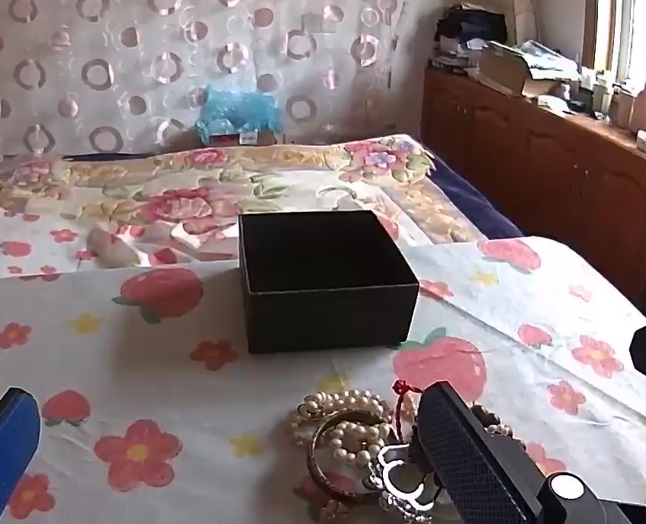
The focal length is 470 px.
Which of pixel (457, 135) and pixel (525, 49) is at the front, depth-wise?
pixel (525, 49)

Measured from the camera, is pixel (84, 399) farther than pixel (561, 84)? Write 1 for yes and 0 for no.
0

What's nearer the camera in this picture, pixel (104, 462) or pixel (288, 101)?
pixel (104, 462)

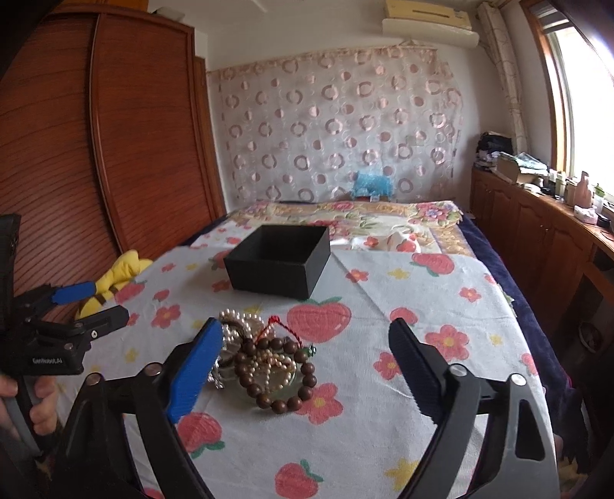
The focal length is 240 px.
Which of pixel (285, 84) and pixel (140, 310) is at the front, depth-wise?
pixel (140, 310)

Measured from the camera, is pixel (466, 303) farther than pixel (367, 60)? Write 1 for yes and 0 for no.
0

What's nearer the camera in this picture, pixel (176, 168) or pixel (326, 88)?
pixel (176, 168)

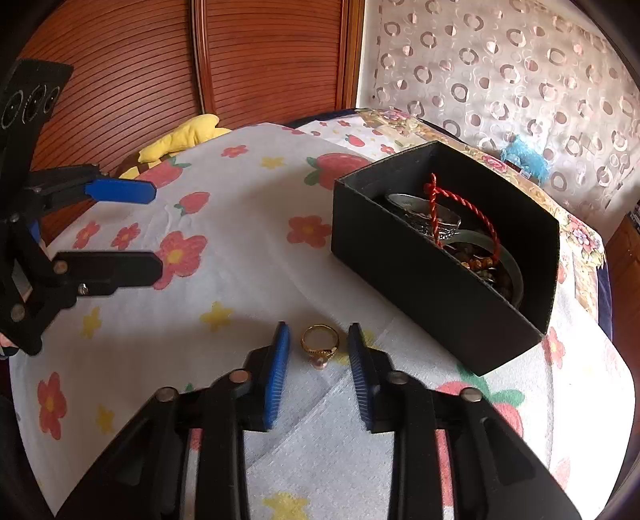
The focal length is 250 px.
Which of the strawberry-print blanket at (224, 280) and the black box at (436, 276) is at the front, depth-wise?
black box

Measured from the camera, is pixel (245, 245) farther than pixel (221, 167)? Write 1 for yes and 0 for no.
0

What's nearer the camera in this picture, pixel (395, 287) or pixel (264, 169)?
pixel (395, 287)

